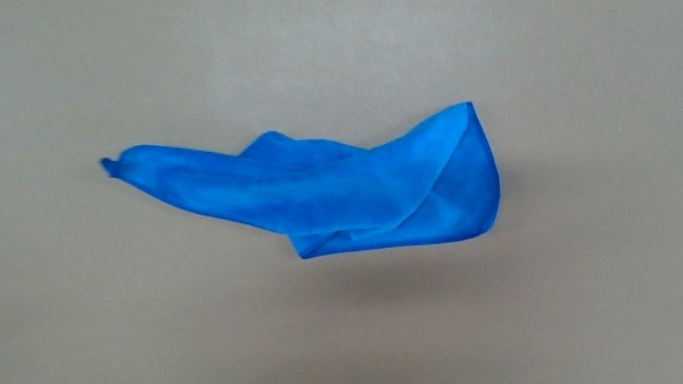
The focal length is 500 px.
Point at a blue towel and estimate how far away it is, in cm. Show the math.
Position in the image: (330, 188)
Opposite edges: (182, 209), (496, 167)
Span in the image = √((496 − 182)² + (209 − 167)²) = 317 px
Physical span ≈ 28.3 cm
Depth = focal length × physical span / span in the image = 500 × 28.3 / 317 = 44.6 cm
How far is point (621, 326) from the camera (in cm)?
49.6
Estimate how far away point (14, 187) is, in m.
0.46
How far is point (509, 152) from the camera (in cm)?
45.6
